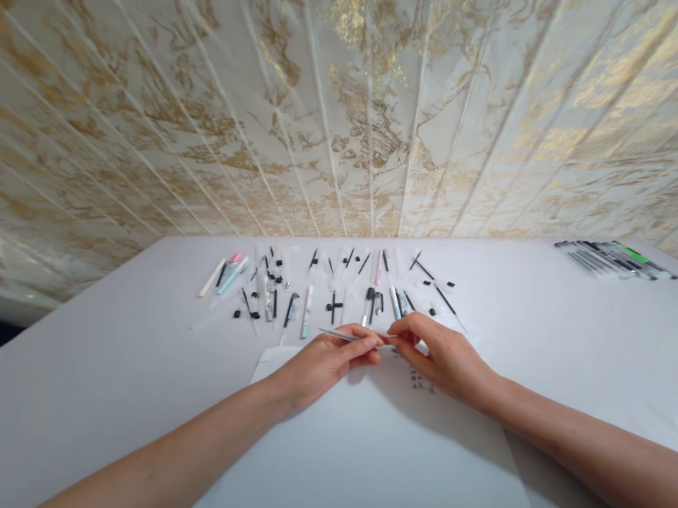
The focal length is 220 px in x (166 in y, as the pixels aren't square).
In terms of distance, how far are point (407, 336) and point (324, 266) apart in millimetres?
251

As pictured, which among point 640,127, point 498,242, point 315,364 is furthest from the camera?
point 498,242

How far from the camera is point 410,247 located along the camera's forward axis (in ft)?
1.645

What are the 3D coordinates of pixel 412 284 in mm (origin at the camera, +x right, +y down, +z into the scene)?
(142, 77, 402)

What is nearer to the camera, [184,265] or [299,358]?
[299,358]

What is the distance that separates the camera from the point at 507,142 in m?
0.321

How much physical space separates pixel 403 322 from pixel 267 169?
0.403m

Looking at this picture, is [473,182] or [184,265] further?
[184,265]

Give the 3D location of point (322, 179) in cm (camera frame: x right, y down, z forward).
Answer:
(-2.5, -18.2, 41.7)

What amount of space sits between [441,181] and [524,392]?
410 millimetres

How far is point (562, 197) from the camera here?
0.404 m

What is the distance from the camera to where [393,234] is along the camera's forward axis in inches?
21.14

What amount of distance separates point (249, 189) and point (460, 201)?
42.0cm

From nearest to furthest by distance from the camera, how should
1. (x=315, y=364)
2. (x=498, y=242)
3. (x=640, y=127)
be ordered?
(x=315, y=364) < (x=640, y=127) < (x=498, y=242)

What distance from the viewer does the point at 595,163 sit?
334mm

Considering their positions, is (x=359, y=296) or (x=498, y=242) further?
(x=498, y=242)

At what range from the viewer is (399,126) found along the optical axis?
324 mm

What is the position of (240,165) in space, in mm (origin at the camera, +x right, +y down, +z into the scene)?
(-169, -207, 422)

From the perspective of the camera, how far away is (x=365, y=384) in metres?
0.275

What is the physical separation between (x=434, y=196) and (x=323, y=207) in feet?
0.755

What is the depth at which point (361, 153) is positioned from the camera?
367mm

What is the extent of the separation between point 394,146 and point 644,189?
53.0 cm

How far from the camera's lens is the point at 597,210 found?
431 millimetres
